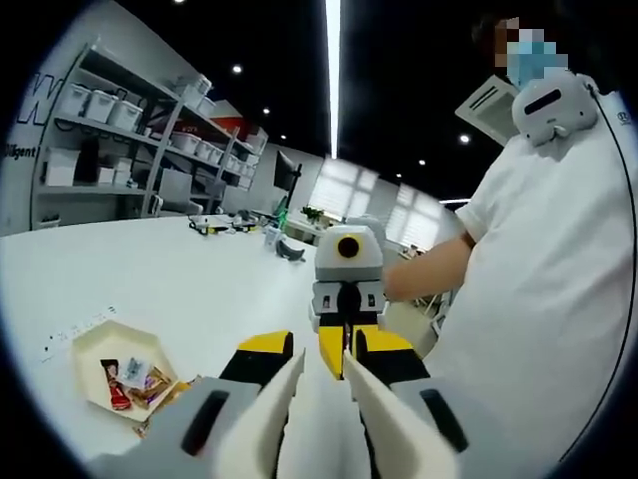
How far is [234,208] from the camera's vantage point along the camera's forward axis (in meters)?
3.32

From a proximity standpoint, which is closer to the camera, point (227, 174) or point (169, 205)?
point (169, 205)

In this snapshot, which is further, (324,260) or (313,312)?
(324,260)

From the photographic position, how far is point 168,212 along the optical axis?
1999mm

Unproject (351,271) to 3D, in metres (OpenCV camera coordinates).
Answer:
(0.036, 0.036, 0.232)

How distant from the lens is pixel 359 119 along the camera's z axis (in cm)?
346.0

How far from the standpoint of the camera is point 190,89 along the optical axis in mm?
1635

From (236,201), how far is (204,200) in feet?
1.93

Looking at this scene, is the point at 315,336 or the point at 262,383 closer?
the point at 262,383

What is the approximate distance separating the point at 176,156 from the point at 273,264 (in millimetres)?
2699

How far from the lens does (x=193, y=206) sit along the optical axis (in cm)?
220.7

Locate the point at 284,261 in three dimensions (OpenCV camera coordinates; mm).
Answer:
(-194, 123, 1170)

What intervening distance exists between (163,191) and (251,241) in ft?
5.22

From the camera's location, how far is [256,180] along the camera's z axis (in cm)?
494.2

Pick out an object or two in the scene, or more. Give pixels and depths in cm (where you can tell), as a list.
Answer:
- white shirt [539, 299]
- cream hexagonal container [94, 344]
- white table [189, 269]: 64.5 cm

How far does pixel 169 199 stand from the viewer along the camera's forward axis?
2.02 m

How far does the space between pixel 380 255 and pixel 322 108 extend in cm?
407.2

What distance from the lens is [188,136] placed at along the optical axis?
206.1 centimetres
